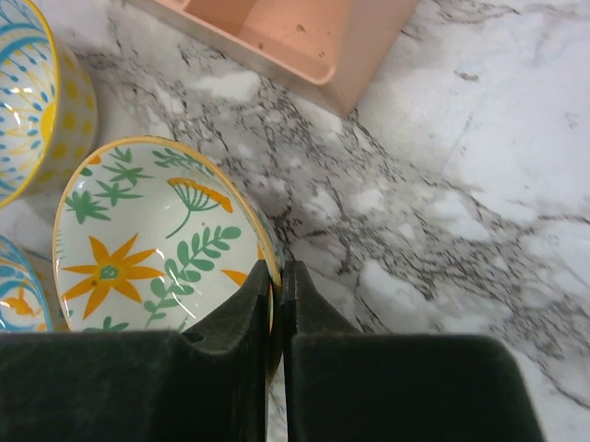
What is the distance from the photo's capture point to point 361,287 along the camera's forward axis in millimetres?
177

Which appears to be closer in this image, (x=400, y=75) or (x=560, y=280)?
(x=560, y=280)

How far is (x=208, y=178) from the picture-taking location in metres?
0.162

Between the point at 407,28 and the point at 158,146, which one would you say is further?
the point at 407,28

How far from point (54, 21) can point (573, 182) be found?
332mm

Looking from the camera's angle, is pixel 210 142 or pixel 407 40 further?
pixel 210 142

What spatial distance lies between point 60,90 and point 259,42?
0.339 feet

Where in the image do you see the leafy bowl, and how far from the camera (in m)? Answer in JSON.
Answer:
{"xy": [158, 231], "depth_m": 0.187}

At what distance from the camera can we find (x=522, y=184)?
15.6 cm

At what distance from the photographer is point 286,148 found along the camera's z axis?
0.193 metres

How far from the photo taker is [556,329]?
14.9 centimetres

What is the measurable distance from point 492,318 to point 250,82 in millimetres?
170

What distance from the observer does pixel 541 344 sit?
0.495ft

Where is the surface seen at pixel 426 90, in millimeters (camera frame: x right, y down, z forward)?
(61, -62, 171)

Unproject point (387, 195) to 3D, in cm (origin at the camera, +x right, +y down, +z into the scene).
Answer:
(4.4, -1.3, 17.5)

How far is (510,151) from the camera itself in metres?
0.158

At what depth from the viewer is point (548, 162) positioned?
0.153 m

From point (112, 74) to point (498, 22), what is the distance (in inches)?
8.84
